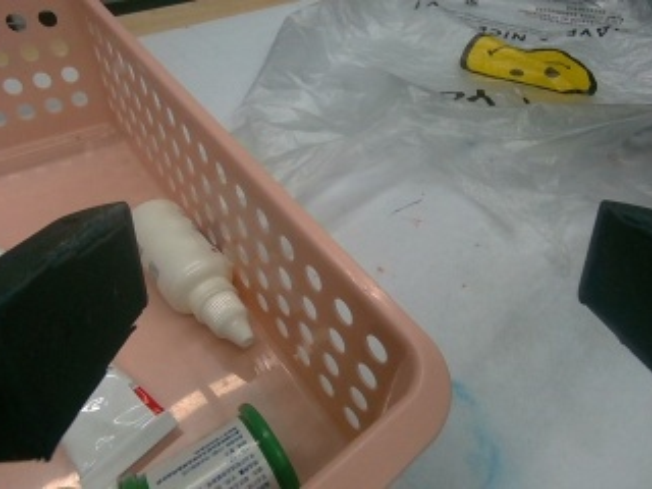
The green-capped container at (223, 453) closer than the spot at (3, 239)?
(A) Yes
(B) No
A
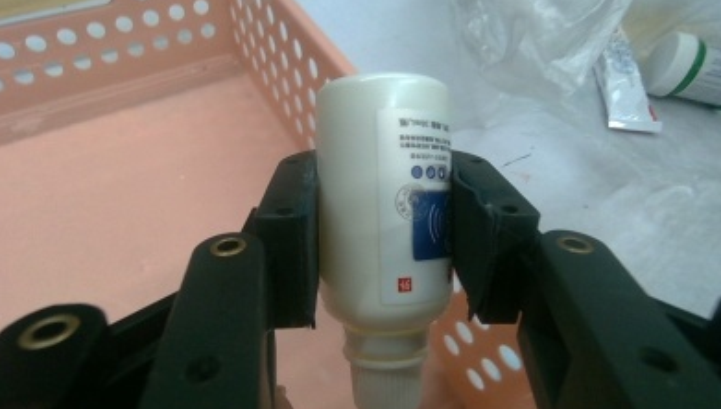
The spot at (559, 45) closer than the spot at (375, 380)?
(A) Yes
(B) No
B
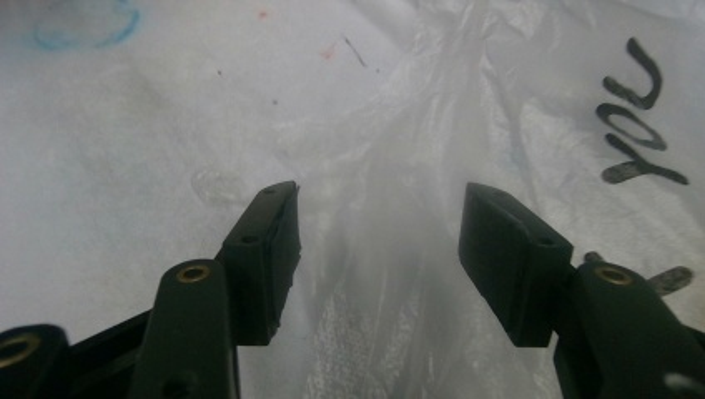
The spot at (501, 57) closer than the spot at (351, 197)?
(A) Yes
(B) No
B
